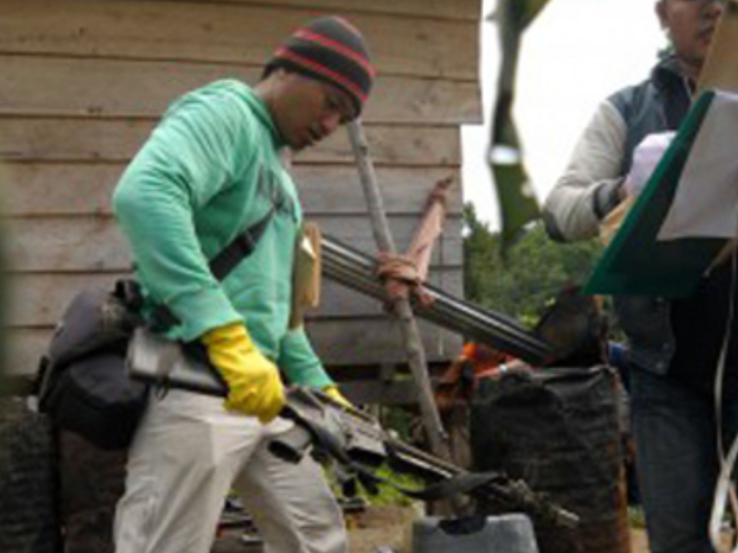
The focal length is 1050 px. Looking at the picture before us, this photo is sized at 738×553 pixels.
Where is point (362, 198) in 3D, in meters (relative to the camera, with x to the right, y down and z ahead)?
(-0.03, -0.35, 4.72)

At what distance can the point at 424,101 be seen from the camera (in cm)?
479

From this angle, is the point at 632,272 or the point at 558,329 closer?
the point at 632,272

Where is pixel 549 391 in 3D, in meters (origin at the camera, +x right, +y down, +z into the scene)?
(0.72, 0.46, 4.16)

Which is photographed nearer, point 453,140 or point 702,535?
point 702,535

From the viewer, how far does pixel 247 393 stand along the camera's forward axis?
2467 mm

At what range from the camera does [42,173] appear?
430cm

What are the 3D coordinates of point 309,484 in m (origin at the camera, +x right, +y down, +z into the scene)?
(-0.17, 0.59, 3.00)

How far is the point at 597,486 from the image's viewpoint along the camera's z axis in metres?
4.14

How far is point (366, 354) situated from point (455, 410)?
23.9 inches

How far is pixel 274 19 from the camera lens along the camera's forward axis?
4.64m

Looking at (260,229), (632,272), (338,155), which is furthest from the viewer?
(338,155)

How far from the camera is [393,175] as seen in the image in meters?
4.75

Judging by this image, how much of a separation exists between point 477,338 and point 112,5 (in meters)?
2.11

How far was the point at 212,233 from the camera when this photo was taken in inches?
106

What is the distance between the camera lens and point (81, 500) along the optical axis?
13.2 ft

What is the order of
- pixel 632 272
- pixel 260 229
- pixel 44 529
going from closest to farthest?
pixel 632 272, pixel 260 229, pixel 44 529

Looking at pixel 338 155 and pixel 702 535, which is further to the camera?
pixel 338 155

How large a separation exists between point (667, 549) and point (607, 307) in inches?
128

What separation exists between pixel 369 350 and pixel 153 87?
1463 millimetres

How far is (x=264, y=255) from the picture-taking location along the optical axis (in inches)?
110

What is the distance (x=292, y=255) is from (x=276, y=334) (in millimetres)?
280

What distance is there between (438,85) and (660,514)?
2.88 meters
